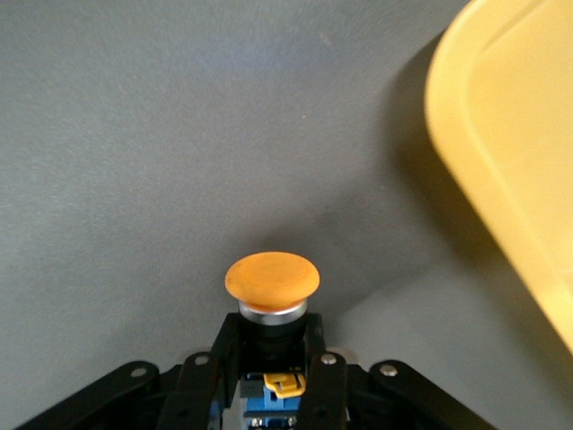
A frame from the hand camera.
Prompt: What's the yellow-capped button's width?
Response: Looks like 0.037 m.

Prompt: distance from camera to the yellow tray?
Response: Somewhere near 0.164 m.

Prompt: Measure the straight-line distance from the yellow-capped button at column 271, row 279 to the yellow tray at column 510, row 160.
Response: Roughly 0.126 m in a straight line.

